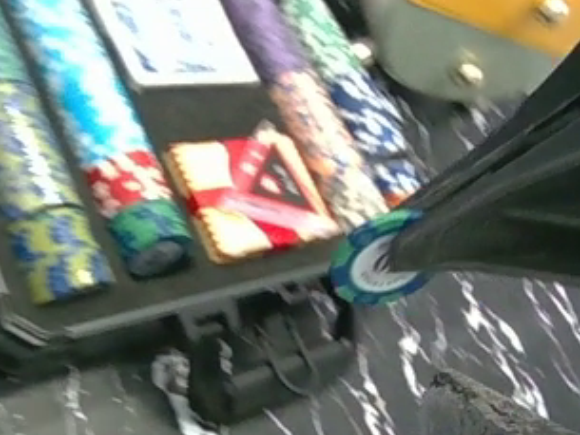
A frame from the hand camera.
From the viewpoint of this photo, pixel (563, 308) is 71.1 centimeters away.
Seen from the camera, pixel (297, 280) lies at a depth of 45.1 centimeters.
The camera is separated from pixel (196, 40) by 48.8 centimeters.
In camera coordinates, pixel (202, 170) has a depth of 43.5 centimeters.
